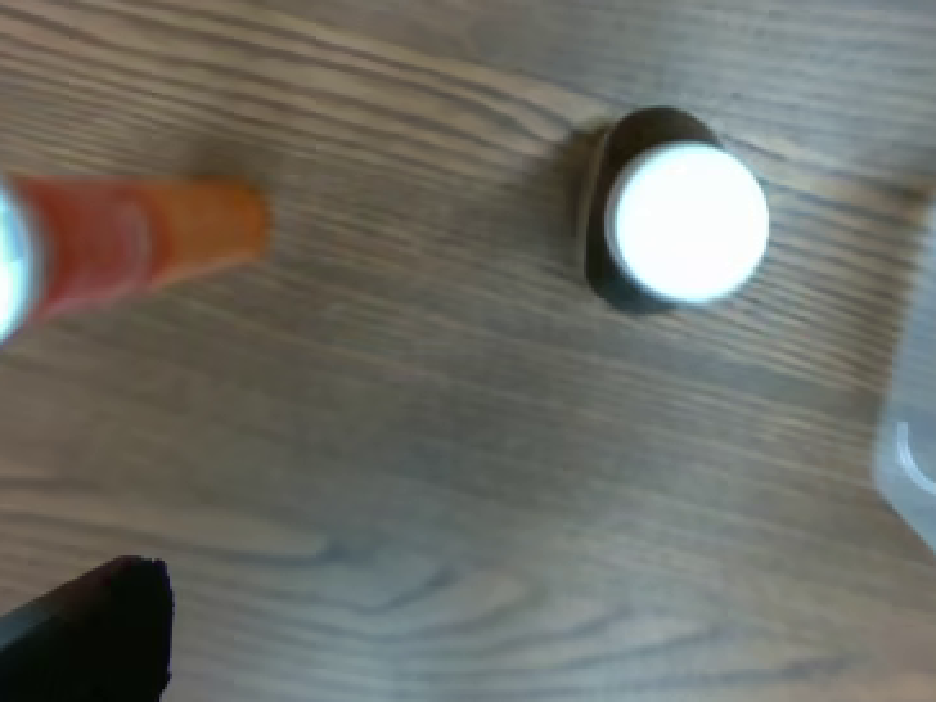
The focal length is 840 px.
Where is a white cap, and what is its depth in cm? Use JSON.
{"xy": [685, 217], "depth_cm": 15.6}
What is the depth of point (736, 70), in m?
0.262
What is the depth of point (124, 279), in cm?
17.4
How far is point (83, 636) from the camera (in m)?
0.078
